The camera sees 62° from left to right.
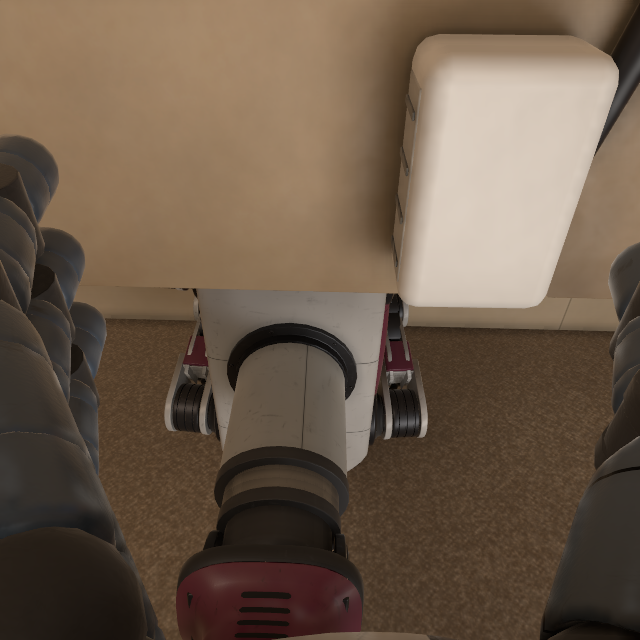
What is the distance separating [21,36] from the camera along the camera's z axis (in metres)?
0.38

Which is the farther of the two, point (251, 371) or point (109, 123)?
point (251, 371)

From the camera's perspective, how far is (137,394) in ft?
4.10

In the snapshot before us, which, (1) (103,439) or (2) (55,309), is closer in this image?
(2) (55,309)

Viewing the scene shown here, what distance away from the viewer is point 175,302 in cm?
143.1

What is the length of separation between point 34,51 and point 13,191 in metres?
0.36

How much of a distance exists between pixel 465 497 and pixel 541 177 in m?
0.84

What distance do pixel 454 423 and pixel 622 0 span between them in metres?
0.96

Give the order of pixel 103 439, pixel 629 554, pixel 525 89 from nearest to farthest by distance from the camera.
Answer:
pixel 629 554
pixel 525 89
pixel 103 439

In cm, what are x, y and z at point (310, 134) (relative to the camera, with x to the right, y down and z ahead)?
(-0.7, -14.6, 41.6)

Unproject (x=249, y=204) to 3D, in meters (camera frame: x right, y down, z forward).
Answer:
(-0.061, -0.099, 0.455)

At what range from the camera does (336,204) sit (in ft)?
1.49

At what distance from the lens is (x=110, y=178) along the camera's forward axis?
44.2cm

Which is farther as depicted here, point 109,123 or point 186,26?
point 109,123

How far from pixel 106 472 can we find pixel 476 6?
3.432ft

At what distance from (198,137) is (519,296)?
0.924ft

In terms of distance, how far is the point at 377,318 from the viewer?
74.6 cm

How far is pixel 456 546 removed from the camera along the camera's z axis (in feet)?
3.19

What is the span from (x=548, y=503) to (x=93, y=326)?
109.9 centimetres

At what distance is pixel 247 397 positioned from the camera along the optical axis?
0.68 m

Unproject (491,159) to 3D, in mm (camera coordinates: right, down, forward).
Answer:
(111, -104, 343)

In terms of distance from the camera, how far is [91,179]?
443 millimetres

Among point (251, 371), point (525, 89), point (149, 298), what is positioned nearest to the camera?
point (525, 89)
